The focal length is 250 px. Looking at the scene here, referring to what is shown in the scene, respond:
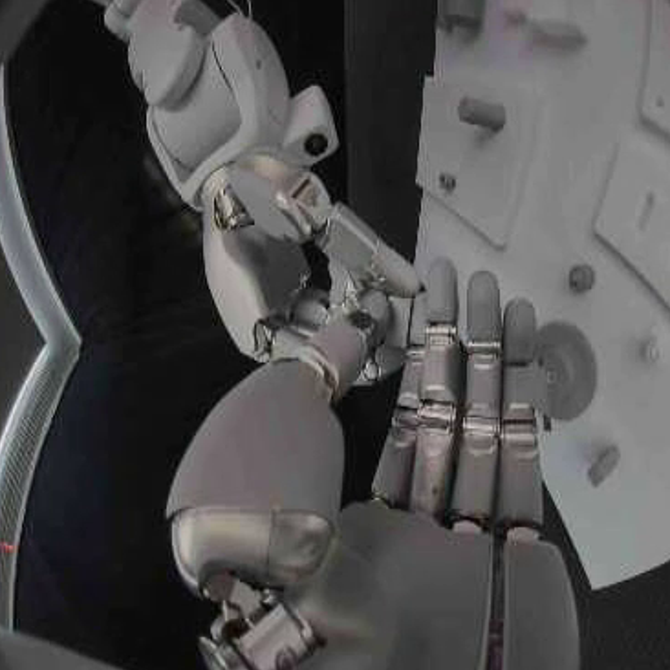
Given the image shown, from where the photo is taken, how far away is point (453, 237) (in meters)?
0.244

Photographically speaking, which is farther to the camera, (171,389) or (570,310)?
(171,389)

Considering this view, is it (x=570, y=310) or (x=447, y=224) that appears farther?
(x=447, y=224)

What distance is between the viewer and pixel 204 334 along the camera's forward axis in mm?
1103

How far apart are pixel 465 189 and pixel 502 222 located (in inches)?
1.91

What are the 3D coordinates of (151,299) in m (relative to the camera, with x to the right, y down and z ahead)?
(-1.129, -0.196, 1.306)

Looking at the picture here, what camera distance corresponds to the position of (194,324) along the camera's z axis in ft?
3.787

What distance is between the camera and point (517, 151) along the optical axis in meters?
0.128

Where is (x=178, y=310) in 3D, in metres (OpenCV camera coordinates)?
(-0.867, -0.123, 1.240)

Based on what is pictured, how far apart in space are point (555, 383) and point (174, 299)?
5.395 ft

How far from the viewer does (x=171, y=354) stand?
1.029m

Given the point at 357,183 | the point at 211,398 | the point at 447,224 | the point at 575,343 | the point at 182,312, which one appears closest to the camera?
the point at 575,343

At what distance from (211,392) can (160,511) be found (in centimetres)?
39.5

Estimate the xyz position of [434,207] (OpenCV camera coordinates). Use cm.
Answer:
(11.4, -12.2, 26.5)

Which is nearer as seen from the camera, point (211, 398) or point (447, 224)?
point (447, 224)

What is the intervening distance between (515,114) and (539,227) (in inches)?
2.68

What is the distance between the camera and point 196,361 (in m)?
0.992

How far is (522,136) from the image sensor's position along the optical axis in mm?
120

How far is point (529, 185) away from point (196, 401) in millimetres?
1017

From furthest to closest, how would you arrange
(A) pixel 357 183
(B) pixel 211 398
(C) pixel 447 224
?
(B) pixel 211 398
(A) pixel 357 183
(C) pixel 447 224

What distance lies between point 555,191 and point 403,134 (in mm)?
238

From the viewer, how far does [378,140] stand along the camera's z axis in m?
0.374

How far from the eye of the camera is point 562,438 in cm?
13.3
